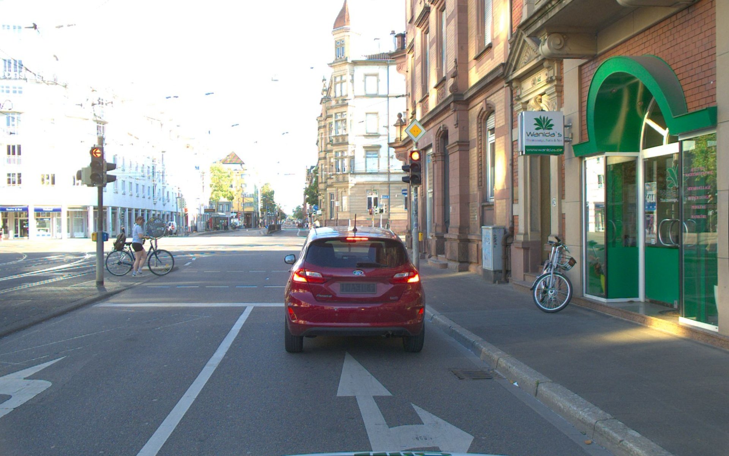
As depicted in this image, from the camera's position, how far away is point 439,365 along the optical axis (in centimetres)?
682

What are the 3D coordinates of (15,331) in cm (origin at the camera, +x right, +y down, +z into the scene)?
(-483, 138, 833)

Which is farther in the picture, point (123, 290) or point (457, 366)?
point (123, 290)

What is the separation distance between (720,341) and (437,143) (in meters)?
14.0

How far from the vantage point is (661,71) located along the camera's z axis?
7.78 metres

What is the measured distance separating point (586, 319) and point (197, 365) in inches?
219

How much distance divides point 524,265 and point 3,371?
9812 mm

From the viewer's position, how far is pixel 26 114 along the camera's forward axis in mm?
62718

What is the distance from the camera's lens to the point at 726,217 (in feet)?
22.6

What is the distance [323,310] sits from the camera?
6.81 metres

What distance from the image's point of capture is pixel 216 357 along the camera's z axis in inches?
276

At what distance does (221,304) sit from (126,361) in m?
4.67

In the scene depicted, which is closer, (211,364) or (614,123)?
(211,364)

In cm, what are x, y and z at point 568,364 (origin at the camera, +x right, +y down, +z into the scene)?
(206, 139, 637)

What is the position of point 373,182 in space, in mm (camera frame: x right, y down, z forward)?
(280, -4234, 65427)

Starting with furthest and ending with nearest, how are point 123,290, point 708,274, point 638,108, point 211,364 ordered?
point 123,290 > point 638,108 > point 708,274 > point 211,364

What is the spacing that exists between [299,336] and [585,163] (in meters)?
5.92

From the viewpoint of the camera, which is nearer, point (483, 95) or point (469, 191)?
point (483, 95)

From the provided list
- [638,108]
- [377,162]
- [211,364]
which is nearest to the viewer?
[211,364]

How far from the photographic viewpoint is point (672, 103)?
24.9ft

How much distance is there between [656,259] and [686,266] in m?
1.70

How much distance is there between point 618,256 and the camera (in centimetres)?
960

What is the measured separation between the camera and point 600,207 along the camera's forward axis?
1032 cm
